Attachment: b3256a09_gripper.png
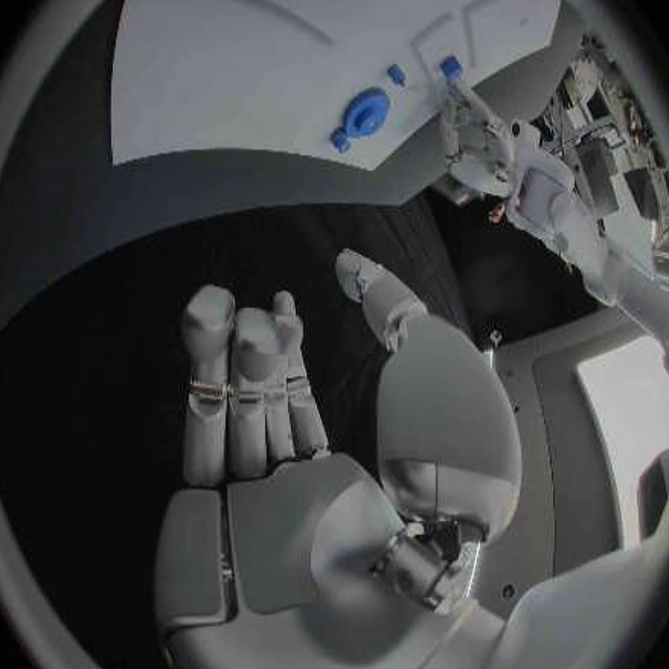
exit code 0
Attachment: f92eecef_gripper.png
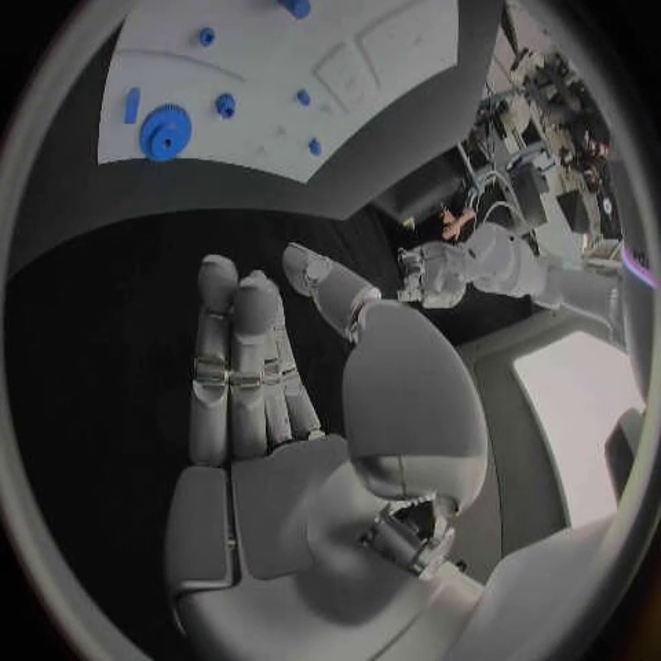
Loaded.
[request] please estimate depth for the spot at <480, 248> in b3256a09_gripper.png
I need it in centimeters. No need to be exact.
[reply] 246 cm
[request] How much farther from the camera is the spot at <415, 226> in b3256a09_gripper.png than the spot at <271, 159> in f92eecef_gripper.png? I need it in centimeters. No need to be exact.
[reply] 151 cm
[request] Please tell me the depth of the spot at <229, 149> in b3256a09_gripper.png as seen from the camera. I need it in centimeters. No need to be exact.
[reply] 15 cm
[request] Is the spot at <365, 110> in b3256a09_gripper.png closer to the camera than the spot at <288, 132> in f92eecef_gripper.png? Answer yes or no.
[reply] Yes
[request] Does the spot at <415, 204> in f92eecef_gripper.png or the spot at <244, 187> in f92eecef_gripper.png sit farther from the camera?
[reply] The spot at <415, 204> in f92eecef_gripper.png
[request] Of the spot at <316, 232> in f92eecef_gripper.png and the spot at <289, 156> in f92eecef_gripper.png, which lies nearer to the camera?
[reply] The spot at <289, 156> in f92eecef_gripper.png
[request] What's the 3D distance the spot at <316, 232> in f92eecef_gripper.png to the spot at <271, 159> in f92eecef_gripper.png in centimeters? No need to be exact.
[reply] 89 cm
